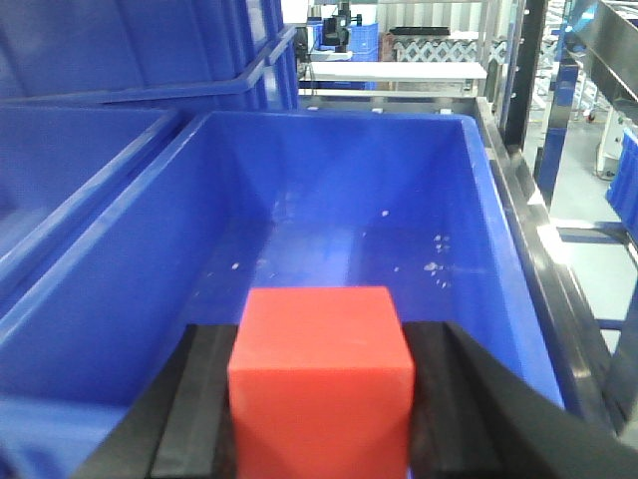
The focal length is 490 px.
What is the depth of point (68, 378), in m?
0.383
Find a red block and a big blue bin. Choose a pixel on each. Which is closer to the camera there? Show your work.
Red block: at (322, 368), depth ≈ 8.8 cm
Big blue bin: at (313, 199), depth ≈ 71.3 cm
Compare the depths: 8.8 < 71.3
Closer to the camera: red block
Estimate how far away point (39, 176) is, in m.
0.742
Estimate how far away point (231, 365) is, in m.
0.089
